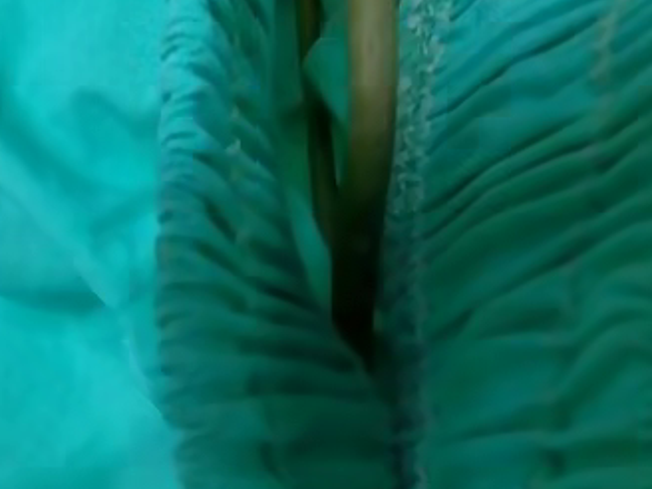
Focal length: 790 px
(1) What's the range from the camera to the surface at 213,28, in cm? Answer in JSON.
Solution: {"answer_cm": 7.3}
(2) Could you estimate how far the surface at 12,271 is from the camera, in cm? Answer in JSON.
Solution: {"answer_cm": 12.8}
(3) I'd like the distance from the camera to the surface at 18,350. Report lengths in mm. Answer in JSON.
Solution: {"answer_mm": 130}
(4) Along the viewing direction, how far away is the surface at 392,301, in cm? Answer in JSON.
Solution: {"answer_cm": 7.8}
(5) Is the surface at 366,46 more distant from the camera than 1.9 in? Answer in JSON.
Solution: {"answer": true}
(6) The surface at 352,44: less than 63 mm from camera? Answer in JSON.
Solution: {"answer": false}
